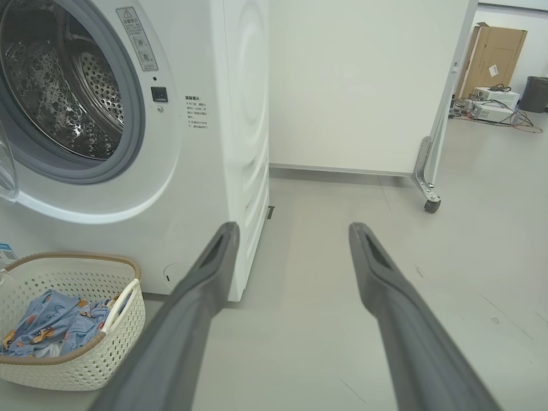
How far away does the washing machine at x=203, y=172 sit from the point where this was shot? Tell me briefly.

Somewhere near 45.7 centimetres.

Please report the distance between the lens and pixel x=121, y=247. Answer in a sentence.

Pixel x=121, y=247 sits about 56.1 centimetres away.

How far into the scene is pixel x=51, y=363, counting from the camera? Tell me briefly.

39.3 centimetres, roughly.

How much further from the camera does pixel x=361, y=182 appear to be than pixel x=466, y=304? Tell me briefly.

55.9 centimetres more distance.

